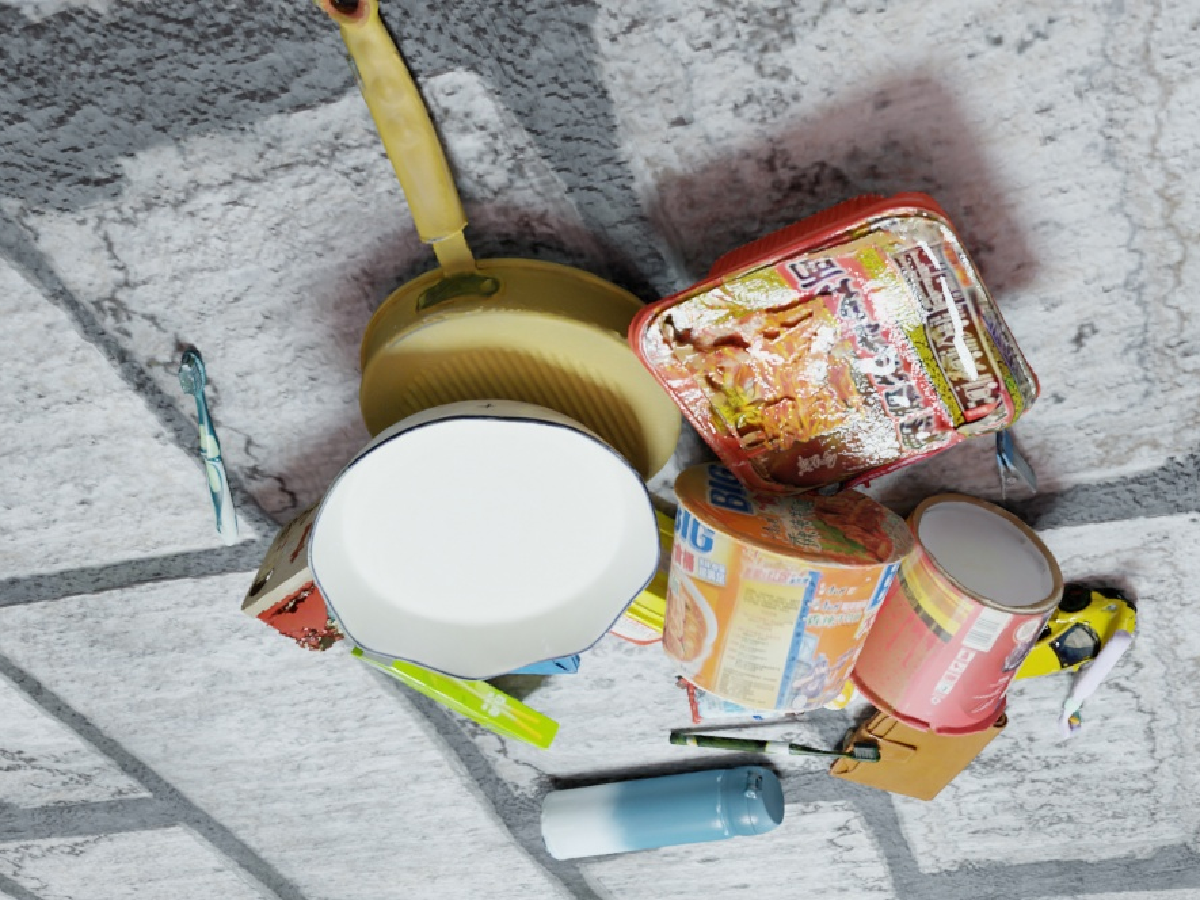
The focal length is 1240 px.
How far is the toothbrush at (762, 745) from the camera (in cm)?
105.1
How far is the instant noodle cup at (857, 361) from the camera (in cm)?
68.9
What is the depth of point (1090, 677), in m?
0.922
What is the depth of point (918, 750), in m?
1.033
